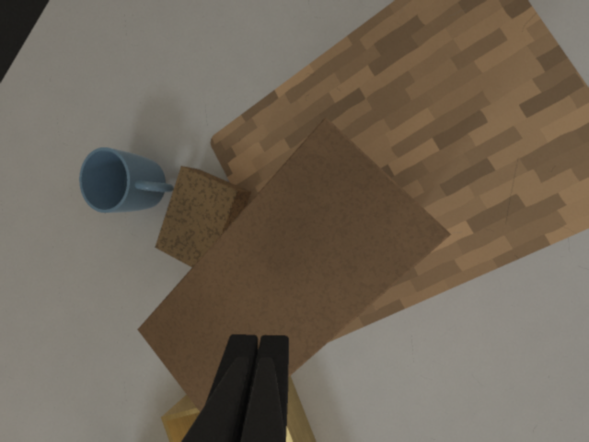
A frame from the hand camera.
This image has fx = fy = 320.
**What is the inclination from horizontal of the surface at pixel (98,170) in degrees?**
89

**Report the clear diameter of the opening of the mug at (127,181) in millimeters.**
68

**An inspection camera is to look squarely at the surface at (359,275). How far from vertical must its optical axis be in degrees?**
0

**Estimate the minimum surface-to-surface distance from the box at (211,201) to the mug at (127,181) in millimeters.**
7

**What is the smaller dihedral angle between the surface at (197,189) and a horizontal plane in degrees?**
0

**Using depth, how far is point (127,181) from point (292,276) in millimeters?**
303

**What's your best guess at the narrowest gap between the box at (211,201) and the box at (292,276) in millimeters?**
72

